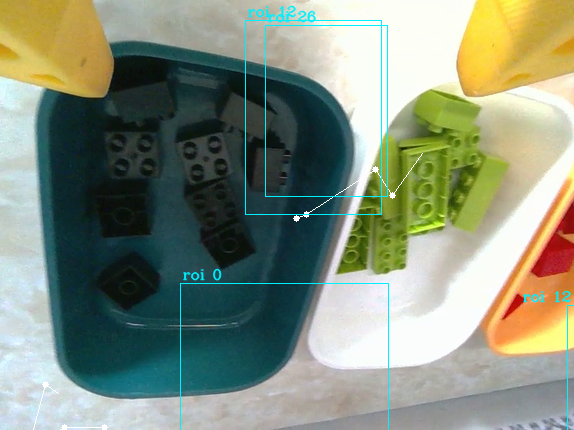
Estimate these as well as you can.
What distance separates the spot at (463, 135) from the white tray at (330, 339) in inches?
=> 7.9 inches
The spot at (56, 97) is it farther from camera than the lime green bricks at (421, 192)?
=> No
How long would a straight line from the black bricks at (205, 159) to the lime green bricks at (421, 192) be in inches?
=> 6.1 inches
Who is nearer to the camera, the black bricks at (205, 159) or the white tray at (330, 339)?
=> The black bricks
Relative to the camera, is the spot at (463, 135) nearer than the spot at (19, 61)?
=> No
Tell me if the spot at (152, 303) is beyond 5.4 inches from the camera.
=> Yes
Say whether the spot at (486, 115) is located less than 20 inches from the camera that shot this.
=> Yes
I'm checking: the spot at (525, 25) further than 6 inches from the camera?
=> No
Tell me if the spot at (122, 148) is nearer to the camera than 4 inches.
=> No
